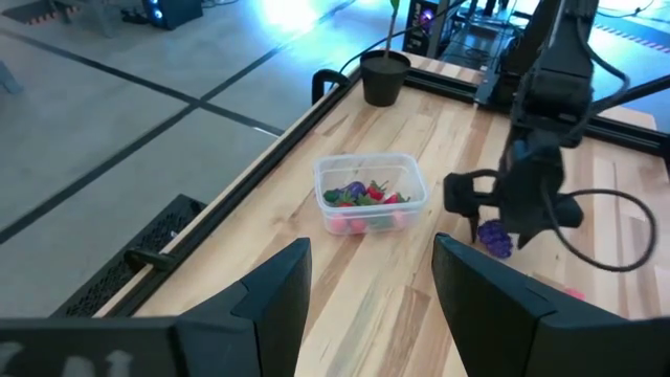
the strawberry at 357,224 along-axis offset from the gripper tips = 39.8cm
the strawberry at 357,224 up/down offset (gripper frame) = down by 18.0cm
